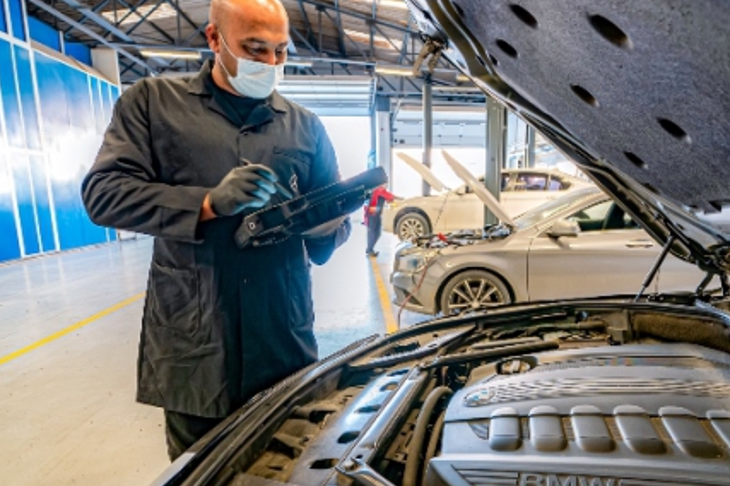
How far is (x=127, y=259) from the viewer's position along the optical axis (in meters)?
9.82

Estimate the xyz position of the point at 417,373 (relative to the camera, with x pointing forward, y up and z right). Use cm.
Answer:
(139, -37, 16)

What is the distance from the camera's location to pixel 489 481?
2.63 feet

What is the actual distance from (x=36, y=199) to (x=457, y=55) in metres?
10.9

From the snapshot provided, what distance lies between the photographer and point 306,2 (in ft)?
35.6

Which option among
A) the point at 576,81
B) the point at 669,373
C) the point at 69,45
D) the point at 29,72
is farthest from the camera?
the point at 69,45

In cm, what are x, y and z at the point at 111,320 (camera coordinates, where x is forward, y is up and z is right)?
(514, -76, -229)

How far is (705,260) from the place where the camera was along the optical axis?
4.87 feet

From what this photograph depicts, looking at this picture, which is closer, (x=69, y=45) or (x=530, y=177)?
(x=530, y=177)

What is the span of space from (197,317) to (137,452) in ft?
4.34

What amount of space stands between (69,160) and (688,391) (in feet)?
40.4

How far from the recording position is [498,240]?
12.7 feet

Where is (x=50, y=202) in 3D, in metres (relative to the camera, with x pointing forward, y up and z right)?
(10.64, 0.68, -5.70)

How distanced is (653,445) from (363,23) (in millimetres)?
12676

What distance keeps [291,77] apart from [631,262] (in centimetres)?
1104

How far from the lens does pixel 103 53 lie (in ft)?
44.3

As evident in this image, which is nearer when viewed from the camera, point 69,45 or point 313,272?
point 313,272

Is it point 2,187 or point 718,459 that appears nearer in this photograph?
point 718,459

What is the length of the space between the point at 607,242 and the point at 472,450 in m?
3.12

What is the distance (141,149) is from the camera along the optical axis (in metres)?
1.65

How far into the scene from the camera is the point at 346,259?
26.6 ft

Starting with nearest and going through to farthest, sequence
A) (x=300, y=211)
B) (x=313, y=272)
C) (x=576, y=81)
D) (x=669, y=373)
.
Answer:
(x=576, y=81)
(x=669, y=373)
(x=300, y=211)
(x=313, y=272)

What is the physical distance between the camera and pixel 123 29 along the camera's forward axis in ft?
42.5
